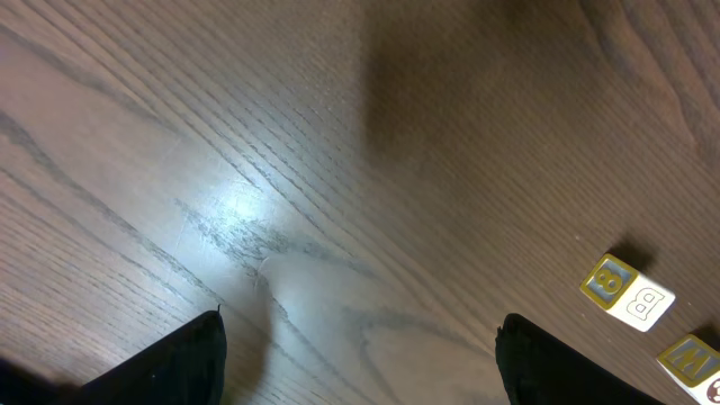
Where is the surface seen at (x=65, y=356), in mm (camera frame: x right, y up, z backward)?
(-200, -103, -243)

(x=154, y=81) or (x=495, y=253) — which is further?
(x=495, y=253)

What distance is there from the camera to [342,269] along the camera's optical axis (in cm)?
23.1

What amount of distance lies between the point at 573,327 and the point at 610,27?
0.623 feet

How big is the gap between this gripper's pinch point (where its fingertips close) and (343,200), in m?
0.13

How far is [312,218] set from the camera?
22.0cm

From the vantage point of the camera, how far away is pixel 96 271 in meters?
0.23

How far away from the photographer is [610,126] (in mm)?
213

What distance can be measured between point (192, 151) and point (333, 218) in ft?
0.29

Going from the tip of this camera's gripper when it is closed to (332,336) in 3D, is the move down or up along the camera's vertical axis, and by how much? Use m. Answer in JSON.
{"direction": "down", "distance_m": 0.056}

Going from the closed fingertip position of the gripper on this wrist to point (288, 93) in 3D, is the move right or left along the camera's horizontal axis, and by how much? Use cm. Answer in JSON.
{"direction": "left", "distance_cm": 4.0}

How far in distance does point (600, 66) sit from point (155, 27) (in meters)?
0.24

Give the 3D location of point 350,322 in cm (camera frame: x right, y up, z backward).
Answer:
(-0.8, -7.9, -24.2)

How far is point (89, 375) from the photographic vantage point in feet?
0.81

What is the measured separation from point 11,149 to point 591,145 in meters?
0.33

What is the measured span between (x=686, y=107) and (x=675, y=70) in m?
0.02

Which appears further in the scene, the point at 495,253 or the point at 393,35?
the point at 495,253

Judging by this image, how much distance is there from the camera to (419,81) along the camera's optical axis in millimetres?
201

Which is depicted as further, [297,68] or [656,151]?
[656,151]

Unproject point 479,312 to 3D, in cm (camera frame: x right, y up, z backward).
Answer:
(7.8, -7.3, -24.4)

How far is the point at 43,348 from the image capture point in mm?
240

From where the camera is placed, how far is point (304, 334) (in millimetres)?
244

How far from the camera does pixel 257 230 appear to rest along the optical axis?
22.1 cm

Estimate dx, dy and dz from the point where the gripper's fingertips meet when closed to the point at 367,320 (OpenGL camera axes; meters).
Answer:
(0.004, -0.044, -0.147)

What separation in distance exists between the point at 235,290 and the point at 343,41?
0.537 feet
